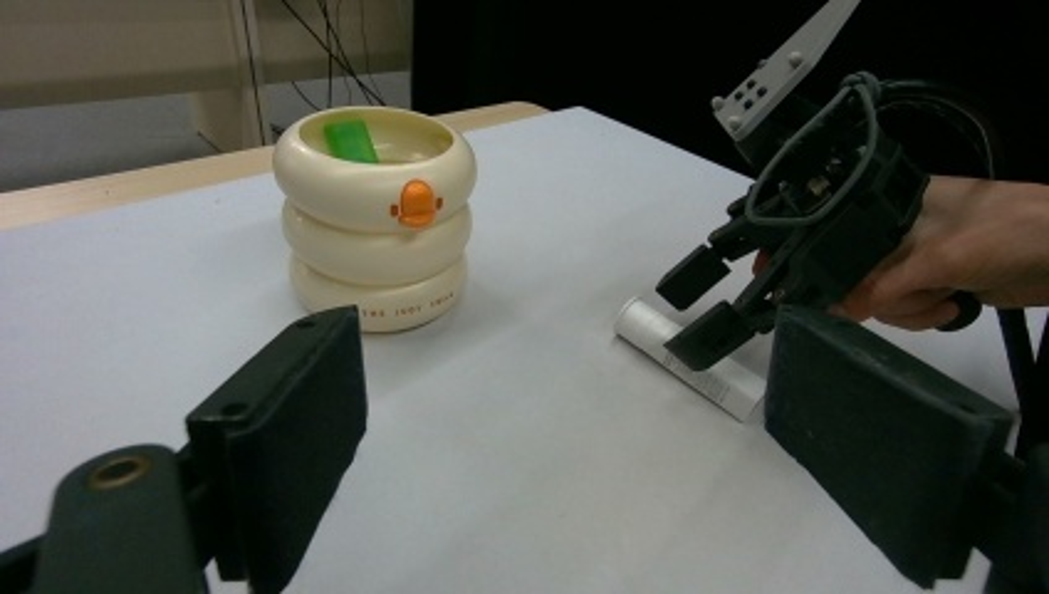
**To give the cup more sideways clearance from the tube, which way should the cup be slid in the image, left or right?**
left

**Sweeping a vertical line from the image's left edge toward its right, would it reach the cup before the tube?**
yes

